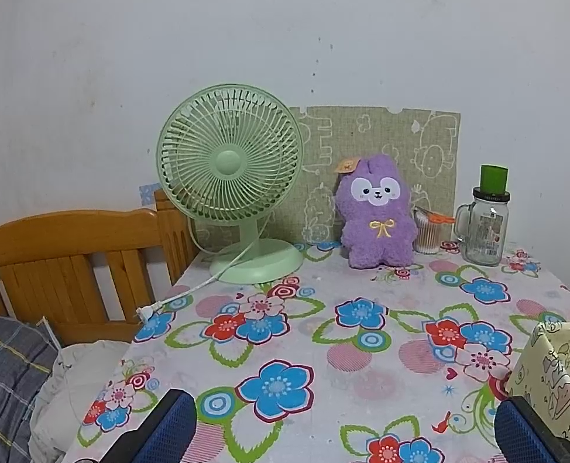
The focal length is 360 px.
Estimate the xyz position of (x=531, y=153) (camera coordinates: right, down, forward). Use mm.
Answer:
(534, -198, 655)

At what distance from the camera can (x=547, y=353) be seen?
8.74 inches

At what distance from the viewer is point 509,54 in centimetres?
59.6

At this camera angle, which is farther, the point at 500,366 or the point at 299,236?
the point at 299,236

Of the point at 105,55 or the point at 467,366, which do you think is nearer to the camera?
the point at 467,366

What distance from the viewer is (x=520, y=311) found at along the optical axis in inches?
17.31

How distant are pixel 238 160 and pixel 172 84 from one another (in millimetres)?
333

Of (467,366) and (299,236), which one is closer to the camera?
(467,366)

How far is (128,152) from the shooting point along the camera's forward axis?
0.73m

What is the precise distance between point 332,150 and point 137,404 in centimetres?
56.5

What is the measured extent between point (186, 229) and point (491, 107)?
0.69 meters

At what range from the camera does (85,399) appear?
0.46 metres

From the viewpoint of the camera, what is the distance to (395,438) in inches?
10.74

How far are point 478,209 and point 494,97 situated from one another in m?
0.27

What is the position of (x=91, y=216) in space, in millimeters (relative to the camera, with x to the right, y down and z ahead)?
(-447, -51, 746)

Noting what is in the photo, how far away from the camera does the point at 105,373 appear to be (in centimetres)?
52.1

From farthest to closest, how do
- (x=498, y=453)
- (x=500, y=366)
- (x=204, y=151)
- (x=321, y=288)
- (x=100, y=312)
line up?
1. (x=100, y=312)
2. (x=321, y=288)
3. (x=204, y=151)
4. (x=500, y=366)
5. (x=498, y=453)

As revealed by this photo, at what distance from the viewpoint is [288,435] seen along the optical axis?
293 mm

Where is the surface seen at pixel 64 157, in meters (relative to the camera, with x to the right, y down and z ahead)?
(-0.539, -0.197, 0.746)

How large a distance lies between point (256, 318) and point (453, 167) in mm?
509

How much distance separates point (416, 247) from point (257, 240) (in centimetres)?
30.9

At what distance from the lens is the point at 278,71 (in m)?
0.67

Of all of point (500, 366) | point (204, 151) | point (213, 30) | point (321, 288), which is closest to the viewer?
point (500, 366)
